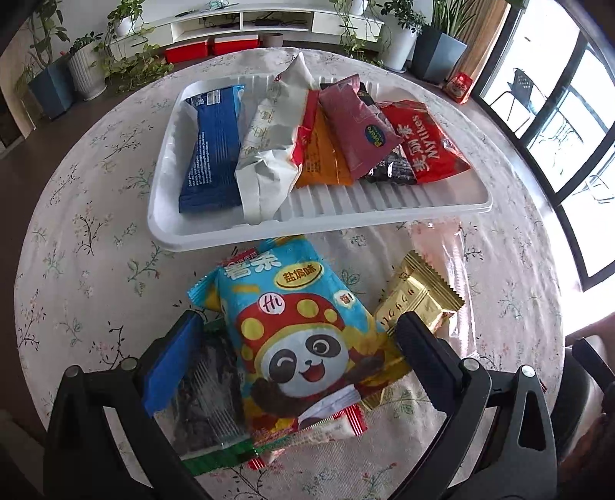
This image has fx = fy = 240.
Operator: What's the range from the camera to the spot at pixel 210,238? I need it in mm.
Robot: Its depth is about 116 mm.
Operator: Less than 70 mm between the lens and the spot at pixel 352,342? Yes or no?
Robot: No
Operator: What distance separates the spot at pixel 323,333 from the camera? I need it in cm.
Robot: 9.7 cm.
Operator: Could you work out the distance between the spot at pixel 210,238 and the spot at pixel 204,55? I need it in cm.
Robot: It's about 199.8 cm.
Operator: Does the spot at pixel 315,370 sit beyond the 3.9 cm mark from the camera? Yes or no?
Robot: Yes
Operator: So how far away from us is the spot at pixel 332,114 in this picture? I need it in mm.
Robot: Its depth is about 175 mm.
